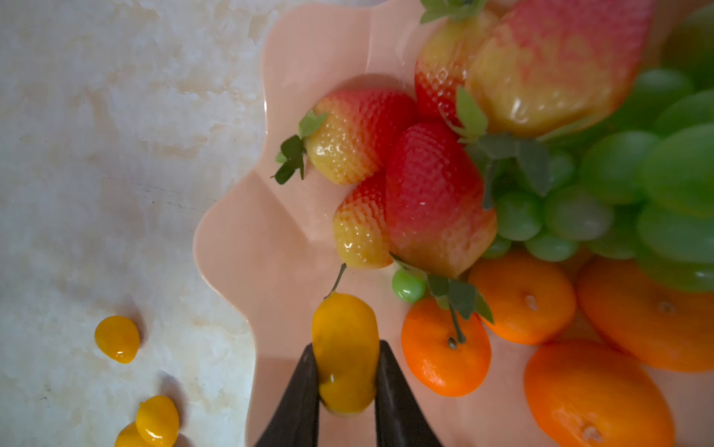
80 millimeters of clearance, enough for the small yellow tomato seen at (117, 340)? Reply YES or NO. YES
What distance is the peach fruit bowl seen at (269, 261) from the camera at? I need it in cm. 13.5 centimeters
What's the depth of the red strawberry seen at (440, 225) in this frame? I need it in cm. 9.1 centimeters
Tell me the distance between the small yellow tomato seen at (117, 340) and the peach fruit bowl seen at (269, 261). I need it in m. 0.176 meters
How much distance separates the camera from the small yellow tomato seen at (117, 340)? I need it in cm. 20.4 centimeters
